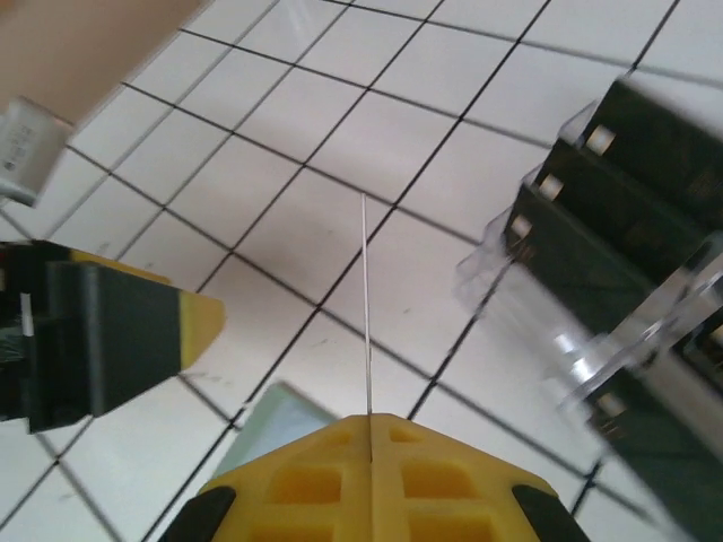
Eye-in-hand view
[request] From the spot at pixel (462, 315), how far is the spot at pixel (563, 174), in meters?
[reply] 0.111 meters
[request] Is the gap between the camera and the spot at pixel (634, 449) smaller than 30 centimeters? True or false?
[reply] true
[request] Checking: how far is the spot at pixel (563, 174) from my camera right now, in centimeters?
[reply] 23.0 centimeters
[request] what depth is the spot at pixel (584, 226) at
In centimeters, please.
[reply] 22.5 centimeters
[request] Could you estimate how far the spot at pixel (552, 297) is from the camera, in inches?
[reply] 10.4 inches
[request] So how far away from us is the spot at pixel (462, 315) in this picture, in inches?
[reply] 11.8 inches
